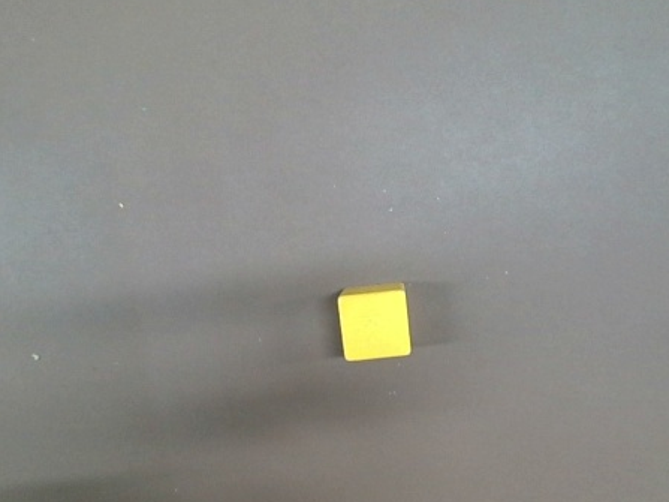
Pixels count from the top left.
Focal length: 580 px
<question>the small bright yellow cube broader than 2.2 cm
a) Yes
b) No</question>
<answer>a</answer>
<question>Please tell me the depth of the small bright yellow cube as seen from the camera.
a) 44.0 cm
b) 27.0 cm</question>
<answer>a</answer>
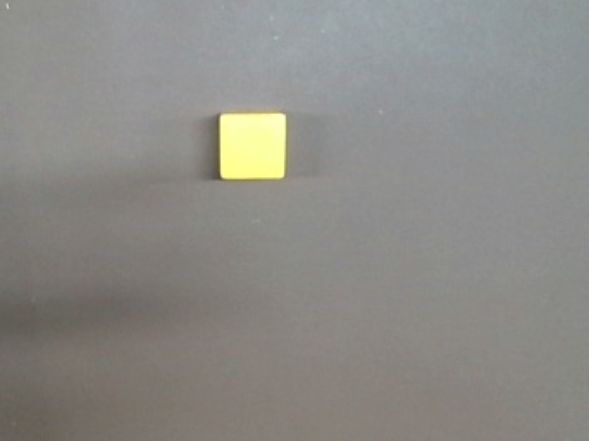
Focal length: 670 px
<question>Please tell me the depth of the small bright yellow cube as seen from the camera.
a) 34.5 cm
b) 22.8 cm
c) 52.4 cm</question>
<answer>c</answer>
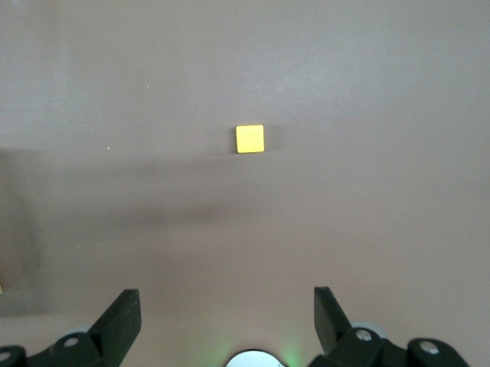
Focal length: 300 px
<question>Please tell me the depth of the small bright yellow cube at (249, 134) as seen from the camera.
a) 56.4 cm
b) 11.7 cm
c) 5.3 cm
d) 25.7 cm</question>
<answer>a</answer>
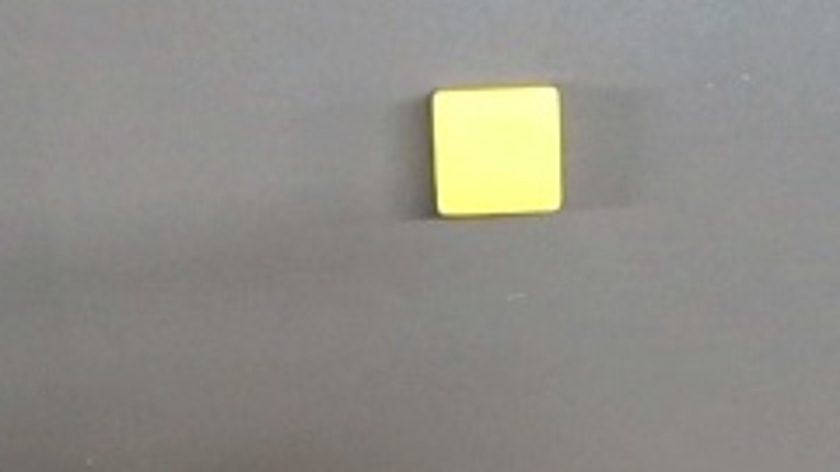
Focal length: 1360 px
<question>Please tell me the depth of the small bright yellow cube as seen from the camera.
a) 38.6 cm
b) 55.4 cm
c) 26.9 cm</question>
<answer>b</answer>
